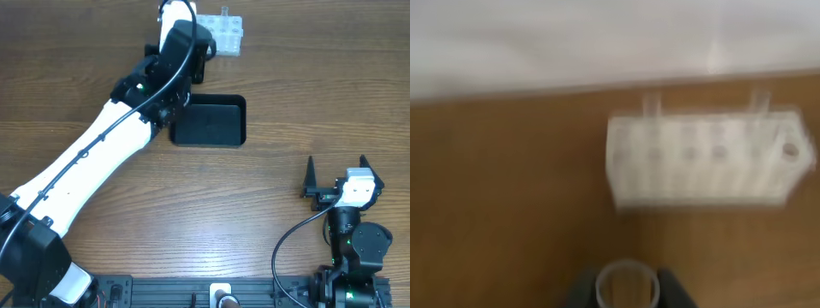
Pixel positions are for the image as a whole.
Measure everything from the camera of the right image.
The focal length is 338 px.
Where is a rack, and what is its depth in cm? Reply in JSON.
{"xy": [705, 161], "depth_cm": 31.5}
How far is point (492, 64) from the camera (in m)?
0.457
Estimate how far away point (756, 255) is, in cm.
33.7
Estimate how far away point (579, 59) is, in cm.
45.1
